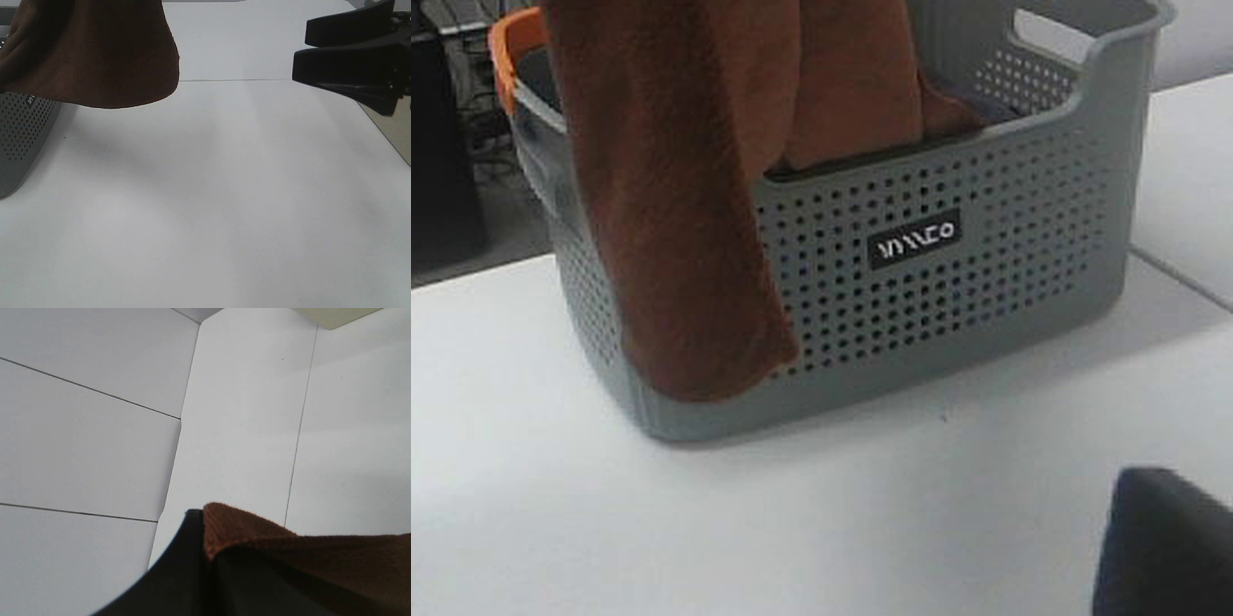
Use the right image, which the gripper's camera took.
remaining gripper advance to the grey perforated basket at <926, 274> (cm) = 39.4
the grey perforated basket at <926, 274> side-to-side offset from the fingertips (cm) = 9.4 to the right
